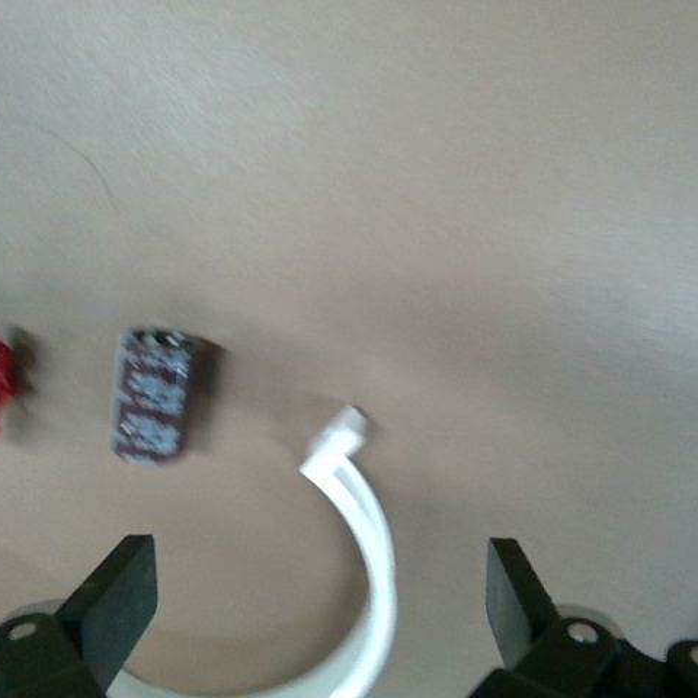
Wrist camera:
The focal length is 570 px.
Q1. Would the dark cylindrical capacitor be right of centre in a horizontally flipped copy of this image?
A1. yes

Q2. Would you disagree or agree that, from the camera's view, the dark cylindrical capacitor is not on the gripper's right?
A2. agree

